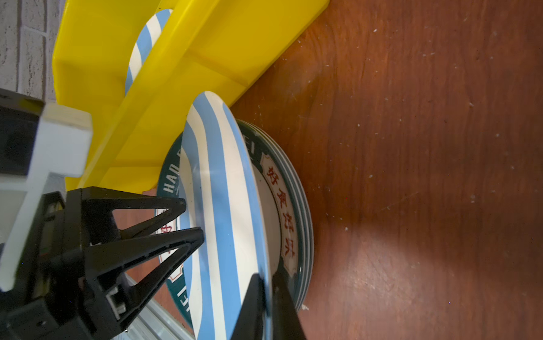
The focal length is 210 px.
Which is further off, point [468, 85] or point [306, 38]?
Point [306, 38] is farther.

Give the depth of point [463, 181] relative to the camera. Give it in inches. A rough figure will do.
Maybe 5 in.

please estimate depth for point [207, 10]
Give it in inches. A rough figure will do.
The camera is 5 in from point [207, 10].

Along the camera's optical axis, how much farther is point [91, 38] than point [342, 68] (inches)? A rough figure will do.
Point [91, 38] sits 6 in further back.

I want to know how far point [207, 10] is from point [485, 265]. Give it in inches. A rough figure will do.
Best guess: 8 in.

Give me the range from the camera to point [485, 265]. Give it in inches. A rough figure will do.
I'd estimate 5 in.

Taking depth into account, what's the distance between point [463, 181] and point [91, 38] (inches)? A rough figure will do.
It comes to 18 in.

